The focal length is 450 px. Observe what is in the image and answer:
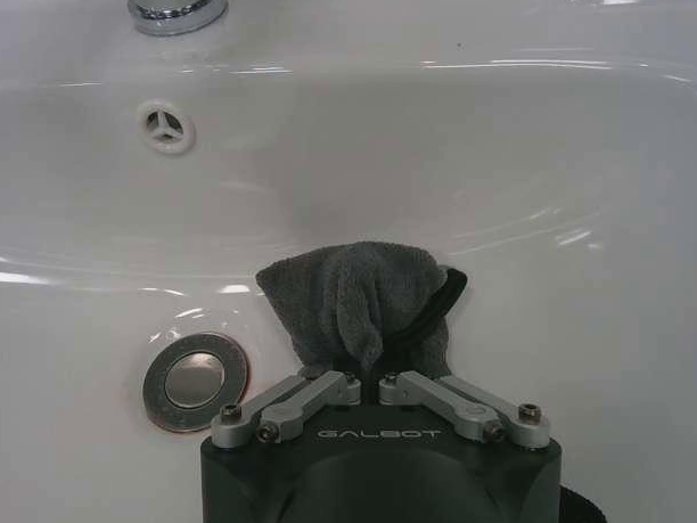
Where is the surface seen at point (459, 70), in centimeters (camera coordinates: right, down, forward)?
(4.7, -8.1, 18.8)

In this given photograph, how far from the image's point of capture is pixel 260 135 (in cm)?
20.7

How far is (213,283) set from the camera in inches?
10.38

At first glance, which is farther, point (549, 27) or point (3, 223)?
point (3, 223)

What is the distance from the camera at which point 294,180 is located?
22.1cm

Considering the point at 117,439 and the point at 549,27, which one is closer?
the point at 549,27

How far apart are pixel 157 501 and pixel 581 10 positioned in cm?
30.3

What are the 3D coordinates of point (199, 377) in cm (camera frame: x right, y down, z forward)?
(-8.2, 6.4, 24.2)

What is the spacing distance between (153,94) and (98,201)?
0.241 ft

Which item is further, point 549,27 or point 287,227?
point 287,227

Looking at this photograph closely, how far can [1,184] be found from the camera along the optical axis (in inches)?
9.02

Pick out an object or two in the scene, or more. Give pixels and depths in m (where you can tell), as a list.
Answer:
- dark grey towel (359, 297)
- drain (194, 380): 0.242 m

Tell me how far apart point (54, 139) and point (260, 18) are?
11.7cm

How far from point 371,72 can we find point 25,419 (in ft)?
0.872

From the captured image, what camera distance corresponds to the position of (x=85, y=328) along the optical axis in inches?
10.74

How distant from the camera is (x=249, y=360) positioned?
0.799ft

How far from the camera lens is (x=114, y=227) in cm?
25.0

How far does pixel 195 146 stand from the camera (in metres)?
0.212
